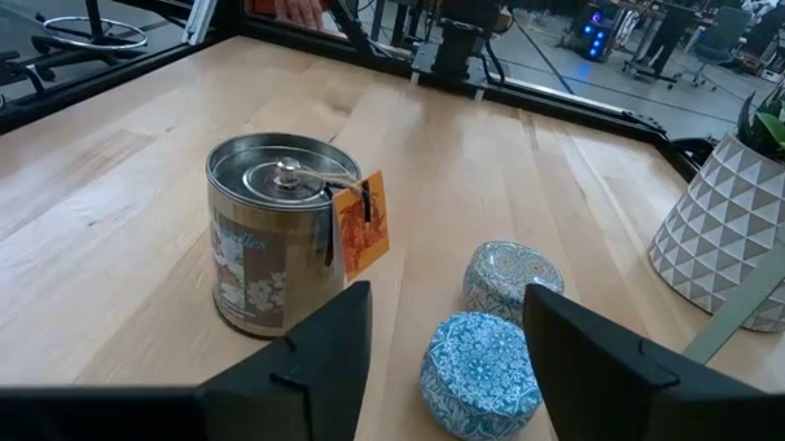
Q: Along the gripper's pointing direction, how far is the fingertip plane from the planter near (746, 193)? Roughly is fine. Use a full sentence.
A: In the pointing direction, the distance still to close between the jaws and the planter near (746, 193) is 8 inches.
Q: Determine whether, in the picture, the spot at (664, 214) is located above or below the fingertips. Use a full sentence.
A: In the picture, the spot at (664, 214) is above the fingertips.
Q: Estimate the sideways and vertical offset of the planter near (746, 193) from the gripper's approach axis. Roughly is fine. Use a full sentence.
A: The alignment correction needed for the planter near (746, 193) in the gripper's own frame is 9 inches right and 1 inch down.
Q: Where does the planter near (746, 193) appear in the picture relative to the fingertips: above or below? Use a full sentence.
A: In the picture, the planter near (746, 193) is above the fingertips.
